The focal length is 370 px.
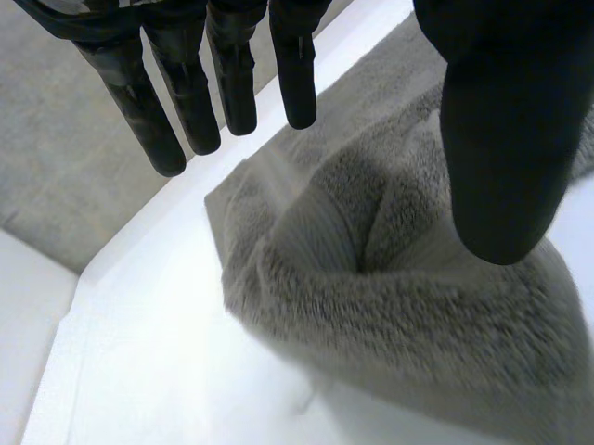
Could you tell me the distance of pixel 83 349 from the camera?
383 millimetres

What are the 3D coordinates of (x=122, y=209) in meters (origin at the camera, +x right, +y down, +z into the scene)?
(-0.317, -0.028, 0.653)

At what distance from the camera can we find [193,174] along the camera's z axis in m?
0.570

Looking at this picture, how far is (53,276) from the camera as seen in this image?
57.9cm

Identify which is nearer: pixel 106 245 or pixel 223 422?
pixel 223 422

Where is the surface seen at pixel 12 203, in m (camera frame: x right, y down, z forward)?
(-0.463, -0.036, 0.586)

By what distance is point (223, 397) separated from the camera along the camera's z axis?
0.673 feet

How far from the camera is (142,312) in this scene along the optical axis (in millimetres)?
348

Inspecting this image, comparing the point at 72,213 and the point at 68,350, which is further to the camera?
the point at 72,213

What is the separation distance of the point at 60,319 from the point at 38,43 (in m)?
0.404

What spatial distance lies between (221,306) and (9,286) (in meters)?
0.401

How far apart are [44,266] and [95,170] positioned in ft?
0.581

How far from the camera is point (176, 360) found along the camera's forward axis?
0.258 meters

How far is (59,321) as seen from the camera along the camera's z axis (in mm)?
502

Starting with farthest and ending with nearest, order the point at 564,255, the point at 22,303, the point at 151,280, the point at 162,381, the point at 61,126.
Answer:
the point at 61,126
the point at 22,303
the point at 151,280
the point at 162,381
the point at 564,255

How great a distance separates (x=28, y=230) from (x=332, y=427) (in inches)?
25.86

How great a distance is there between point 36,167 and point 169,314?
448 mm

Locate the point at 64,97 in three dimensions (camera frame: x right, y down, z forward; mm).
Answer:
(-365, -200, 565)

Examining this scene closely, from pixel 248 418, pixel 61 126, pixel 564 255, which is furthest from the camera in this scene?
pixel 61 126

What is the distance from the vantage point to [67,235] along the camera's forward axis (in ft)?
2.073

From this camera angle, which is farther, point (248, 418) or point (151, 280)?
point (151, 280)

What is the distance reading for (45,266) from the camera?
58.9cm

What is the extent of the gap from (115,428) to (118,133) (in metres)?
0.496
